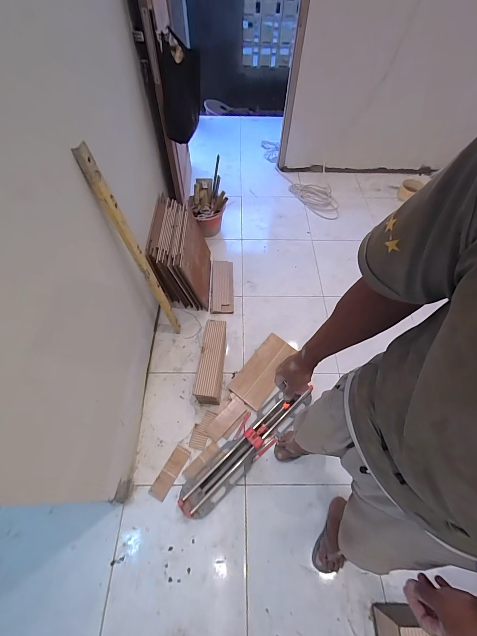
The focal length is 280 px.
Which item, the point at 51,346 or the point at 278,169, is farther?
the point at 278,169

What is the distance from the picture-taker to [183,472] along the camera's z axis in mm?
1199

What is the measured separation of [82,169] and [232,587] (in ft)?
4.905

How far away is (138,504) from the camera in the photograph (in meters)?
1.145

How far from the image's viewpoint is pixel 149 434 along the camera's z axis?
50.29 inches

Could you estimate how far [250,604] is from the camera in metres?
0.993

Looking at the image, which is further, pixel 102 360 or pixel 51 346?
pixel 102 360

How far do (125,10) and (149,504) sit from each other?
1.940 m

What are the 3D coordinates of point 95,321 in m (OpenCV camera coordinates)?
(-0.576, 0.016, 1.119)

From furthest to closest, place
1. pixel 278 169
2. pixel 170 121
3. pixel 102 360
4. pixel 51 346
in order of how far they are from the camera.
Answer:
pixel 278 169, pixel 170 121, pixel 102 360, pixel 51 346

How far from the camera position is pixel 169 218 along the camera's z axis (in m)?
1.508

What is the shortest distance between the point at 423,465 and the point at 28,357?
1.174 metres

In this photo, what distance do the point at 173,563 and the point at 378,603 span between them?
0.749m

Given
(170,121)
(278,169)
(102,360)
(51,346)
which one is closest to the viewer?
(51,346)

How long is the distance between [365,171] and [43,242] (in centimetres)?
256.9

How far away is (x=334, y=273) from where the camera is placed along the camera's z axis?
5.957ft

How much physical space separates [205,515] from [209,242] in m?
1.547

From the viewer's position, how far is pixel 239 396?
4.508 ft

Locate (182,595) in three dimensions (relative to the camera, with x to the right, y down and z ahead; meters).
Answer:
(-0.203, 1.002, 1.002)

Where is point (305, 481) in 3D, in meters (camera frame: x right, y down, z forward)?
(0.285, 0.699, 1.188)

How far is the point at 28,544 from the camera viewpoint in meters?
1.092

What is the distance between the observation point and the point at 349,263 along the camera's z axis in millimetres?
1864

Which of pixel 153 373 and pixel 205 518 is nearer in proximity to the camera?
pixel 205 518
